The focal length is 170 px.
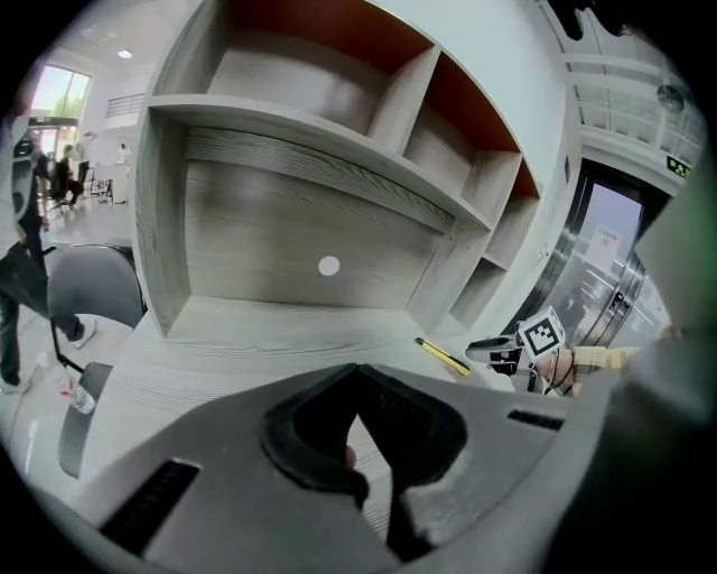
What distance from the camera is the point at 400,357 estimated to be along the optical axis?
361 millimetres

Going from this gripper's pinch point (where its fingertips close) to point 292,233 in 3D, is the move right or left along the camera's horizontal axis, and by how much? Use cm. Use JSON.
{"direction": "left", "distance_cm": 13.6}

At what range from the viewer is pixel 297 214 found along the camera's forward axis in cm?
29.9

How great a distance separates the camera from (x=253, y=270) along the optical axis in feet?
1.056

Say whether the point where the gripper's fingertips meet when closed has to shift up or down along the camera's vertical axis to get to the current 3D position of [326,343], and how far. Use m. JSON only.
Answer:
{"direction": "down", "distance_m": 0.065}

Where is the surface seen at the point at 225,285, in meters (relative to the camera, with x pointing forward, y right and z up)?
(0.311, -0.284, 0.000)

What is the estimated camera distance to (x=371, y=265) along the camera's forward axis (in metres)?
0.426

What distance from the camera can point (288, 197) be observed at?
27.6cm

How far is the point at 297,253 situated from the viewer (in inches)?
13.46

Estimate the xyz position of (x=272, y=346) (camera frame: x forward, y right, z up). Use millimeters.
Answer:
(276, -152, -111)

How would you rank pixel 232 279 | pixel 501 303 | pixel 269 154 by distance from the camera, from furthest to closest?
pixel 501 303
pixel 232 279
pixel 269 154

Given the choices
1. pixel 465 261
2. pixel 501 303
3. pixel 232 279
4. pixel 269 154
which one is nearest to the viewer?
pixel 269 154

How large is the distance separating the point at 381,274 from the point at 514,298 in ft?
5.183

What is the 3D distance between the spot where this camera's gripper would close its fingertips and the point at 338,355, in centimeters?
22.2

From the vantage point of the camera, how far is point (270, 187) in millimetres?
254

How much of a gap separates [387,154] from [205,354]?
39.1 centimetres

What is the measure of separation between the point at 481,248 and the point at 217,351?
1.892 feet

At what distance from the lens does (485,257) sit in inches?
14.44

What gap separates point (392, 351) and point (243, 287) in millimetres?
364

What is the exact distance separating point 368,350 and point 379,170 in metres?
0.351

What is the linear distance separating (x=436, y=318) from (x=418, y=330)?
0.065 m

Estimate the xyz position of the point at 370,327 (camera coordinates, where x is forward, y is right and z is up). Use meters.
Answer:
(0.422, 0.033, -0.109)

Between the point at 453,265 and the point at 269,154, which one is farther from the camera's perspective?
the point at 453,265

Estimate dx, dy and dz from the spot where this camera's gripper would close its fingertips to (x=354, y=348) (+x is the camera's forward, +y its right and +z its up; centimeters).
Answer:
(23.4, -1.4, -8.0)

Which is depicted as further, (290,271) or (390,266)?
(390,266)

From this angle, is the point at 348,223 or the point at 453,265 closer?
the point at 348,223

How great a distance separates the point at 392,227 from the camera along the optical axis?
38.7 centimetres
